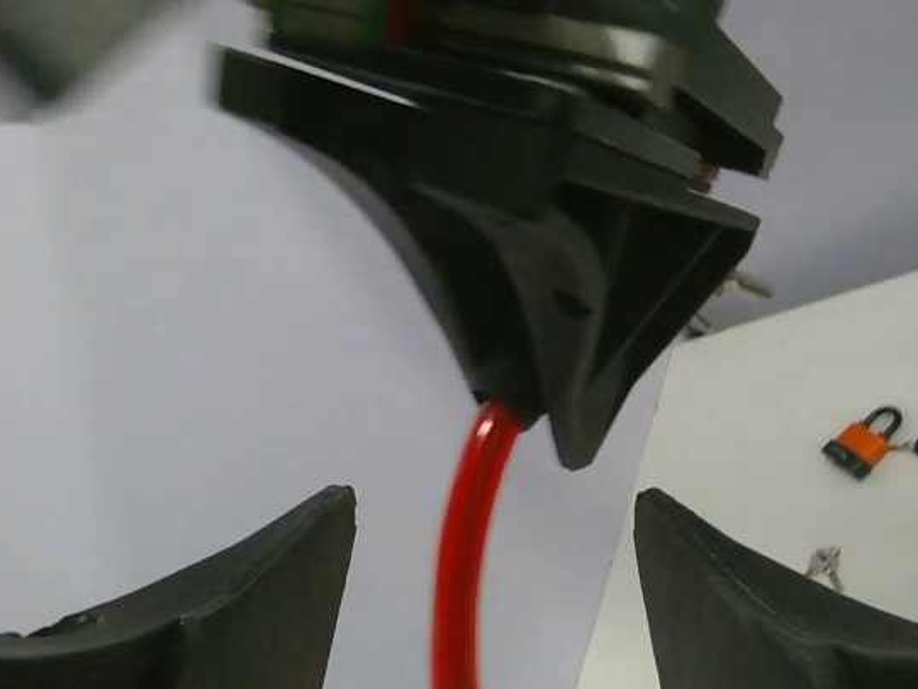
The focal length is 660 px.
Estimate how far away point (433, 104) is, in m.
0.083
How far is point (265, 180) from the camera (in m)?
0.621
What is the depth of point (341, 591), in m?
0.135
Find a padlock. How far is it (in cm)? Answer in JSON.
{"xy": [856, 450], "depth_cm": 59.8}
